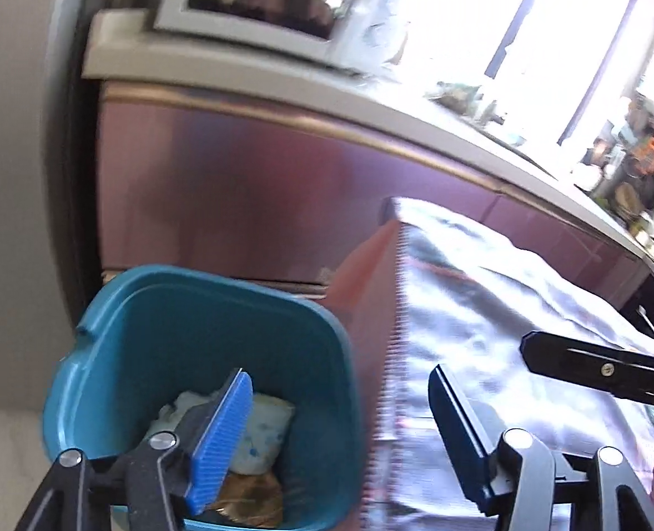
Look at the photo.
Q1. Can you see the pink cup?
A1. no

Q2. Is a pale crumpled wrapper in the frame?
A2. yes

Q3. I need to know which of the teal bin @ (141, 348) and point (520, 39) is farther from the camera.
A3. point (520, 39)

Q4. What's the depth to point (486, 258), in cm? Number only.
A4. 34

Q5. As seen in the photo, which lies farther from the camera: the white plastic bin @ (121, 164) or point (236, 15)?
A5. not in this picture

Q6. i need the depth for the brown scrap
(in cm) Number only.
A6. 23

